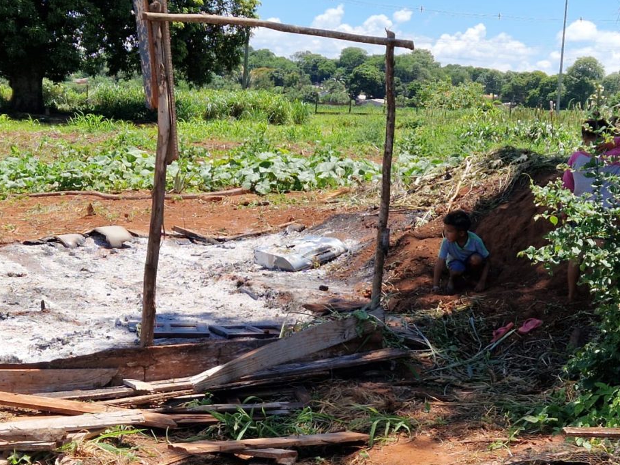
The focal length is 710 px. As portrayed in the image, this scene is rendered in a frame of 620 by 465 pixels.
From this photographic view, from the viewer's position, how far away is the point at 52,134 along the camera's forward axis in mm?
16231

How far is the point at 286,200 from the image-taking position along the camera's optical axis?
11.0m

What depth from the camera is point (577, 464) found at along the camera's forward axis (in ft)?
10.8

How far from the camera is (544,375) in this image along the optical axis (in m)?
4.62

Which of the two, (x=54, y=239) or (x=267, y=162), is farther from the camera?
(x=267, y=162)

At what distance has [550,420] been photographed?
3789 millimetres

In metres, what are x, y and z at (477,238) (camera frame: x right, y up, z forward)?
(1.47, -0.06, 6.27)

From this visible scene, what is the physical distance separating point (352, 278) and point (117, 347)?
2.92 meters

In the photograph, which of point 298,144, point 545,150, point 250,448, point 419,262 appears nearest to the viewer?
point 250,448

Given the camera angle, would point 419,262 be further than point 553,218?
Yes

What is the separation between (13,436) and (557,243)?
2.96 m

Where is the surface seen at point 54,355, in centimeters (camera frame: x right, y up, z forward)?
(-183, -88, 513)

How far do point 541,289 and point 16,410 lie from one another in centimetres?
404

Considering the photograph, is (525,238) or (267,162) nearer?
(525,238)

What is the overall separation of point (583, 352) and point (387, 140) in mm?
2002

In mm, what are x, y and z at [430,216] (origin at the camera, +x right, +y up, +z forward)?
(1396, 185, 8226)

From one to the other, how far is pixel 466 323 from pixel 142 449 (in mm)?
2844

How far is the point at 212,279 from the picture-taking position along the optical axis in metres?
7.58

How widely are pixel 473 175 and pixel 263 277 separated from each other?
2.86 metres

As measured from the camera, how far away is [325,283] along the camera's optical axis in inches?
296

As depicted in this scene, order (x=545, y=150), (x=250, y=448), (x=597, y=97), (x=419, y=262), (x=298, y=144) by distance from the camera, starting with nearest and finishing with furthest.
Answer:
(x=250, y=448)
(x=597, y=97)
(x=419, y=262)
(x=545, y=150)
(x=298, y=144)

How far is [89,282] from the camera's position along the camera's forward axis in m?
7.17

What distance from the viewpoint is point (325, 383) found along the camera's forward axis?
176 inches
